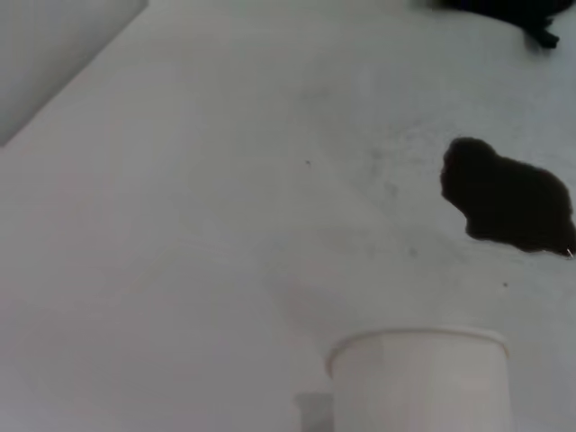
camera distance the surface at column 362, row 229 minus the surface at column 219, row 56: -0.132 m
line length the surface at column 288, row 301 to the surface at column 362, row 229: 0.061 m
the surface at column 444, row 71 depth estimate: 0.392 m
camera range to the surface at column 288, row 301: 0.283 m
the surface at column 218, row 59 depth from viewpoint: 0.437 m
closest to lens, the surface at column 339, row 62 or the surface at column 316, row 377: the surface at column 316, row 377
